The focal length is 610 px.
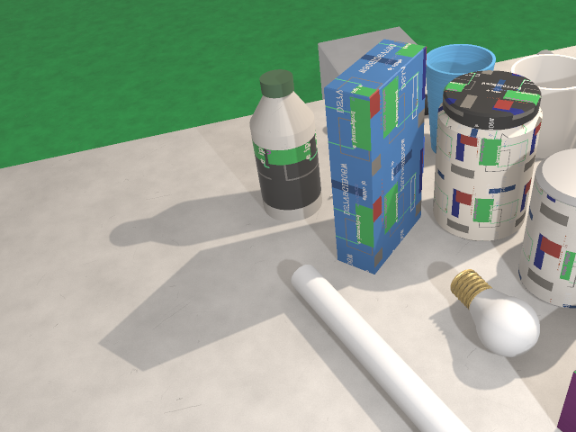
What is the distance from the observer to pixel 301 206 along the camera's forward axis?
1.991 ft

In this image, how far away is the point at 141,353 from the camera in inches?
19.96

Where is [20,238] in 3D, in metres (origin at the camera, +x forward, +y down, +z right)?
(0.644, 0.024, -0.281)

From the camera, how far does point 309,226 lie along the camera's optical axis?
0.608m

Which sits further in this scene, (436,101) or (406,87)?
(436,101)

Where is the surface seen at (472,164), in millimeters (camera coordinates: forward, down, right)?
(509, -43, 153)

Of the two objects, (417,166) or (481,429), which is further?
(417,166)

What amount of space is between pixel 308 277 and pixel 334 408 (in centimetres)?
11.4

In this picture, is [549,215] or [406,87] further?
[406,87]

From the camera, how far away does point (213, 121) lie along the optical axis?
7.713 feet

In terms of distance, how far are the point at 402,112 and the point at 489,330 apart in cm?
18.0

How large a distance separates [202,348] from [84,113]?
2219mm

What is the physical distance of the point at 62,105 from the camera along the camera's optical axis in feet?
8.519

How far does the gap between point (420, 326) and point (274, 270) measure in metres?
0.143

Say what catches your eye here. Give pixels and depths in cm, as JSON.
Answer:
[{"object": "box", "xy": [376, 151], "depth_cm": 47.1}, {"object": "jar", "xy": [485, 154], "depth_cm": 49.9}, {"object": "bottle", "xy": [285, 150], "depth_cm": 56.3}, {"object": "bulb", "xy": [497, 316], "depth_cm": 44.4}]

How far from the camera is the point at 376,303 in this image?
0.521 metres

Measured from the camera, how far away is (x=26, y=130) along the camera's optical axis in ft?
8.070

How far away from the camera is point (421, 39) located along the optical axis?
2713 mm
